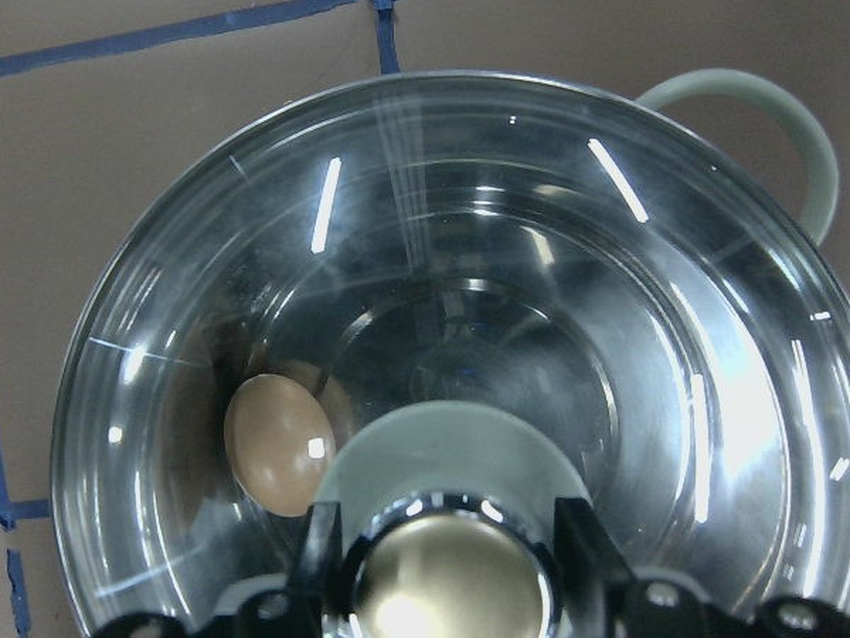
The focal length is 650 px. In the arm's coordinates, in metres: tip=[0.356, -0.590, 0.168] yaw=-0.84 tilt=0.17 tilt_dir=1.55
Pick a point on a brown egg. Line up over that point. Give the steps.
Brown egg: pixel (278, 435)
Spot straight below the gripper: (449, 539)
Error right in the picture ≈ -0.073 m
Error up in the picture ≈ 0.007 m
Picture right, in the arm's axes = (cos(yaw), sin(yaw)) = (cos(-0.84), sin(-0.84)) = (0.667, -0.745)
Picture up, in the arm's axes = (-sin(yaw), cos(yaw)) = (0.745, 0.667)
Move = error right · picture right + error up · picture up = -0.073 · (0.667, -0.745) + 0.007 · (0.745, 0.667) = (-0.043, 0.059) m
New position = tip + move = (0.356, -0.590) + (-0.043, 0.059) = (0.313, -0.531) m
Length of the move = √((-0.043)² + 0.059²) = 0.073 m
Lined up to begin with (within 0.02 m)? 0.073 ≥ 0.02, so no
